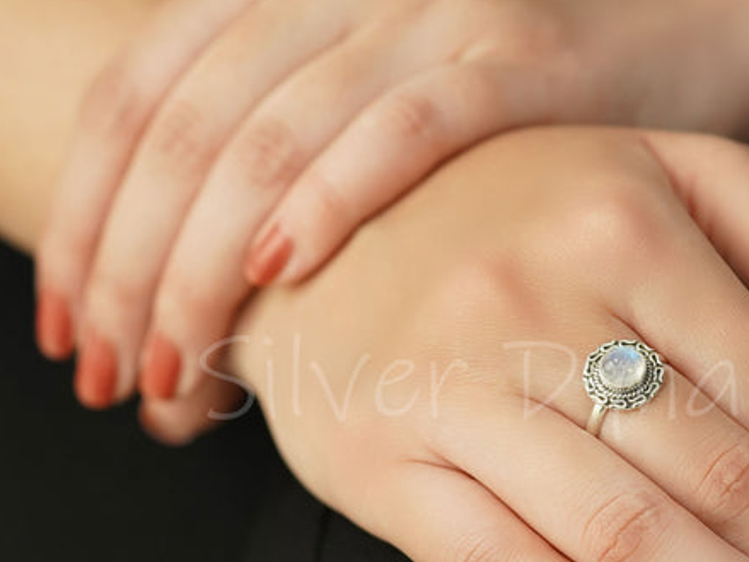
Can you tell how far the ring at <620, 378> is from the camera?
(a) 260 millimetres
(b) 414 millimetres
(c) 103 millimetres
(d) 163 millimetres
-> (b)
Estimate the distance that separates the spot at <166, 308> and the ring at <620, 378>.
(a) 227 millimetres
(b) 31 millimetres
(c) 117 millimetres
(d) 61 millimetres
-> (c)
please estimate depth for the spot at <656, 229>
(a) 1736 millimetres
(b) 212 millimetres
(c) 428 millimetres
(d) 862 millimetres
-> (c)
How far off is the spot at <166, 308> from whoever took this picture?
(a) 268 millimetres
(b) 471 millimetres
-> (b)
What's the straight distance from the spot at <696, 197> over to the spot at <656, 229>?
(a) 25 millimetres
(b) 60 millimetres
(c) 39 millimetres
-> (a)
How far is the spot at <696, 197> from where the picture was taken?
(a) 285 millimetres
(b) 115 millimetres
(c) 449 millimetres
(d) 181 millimetres
-> (c)
800 millimetres — is the spot at <541, 328> closer than that to the camera?
(a) Yes
(b) No
-> (a)
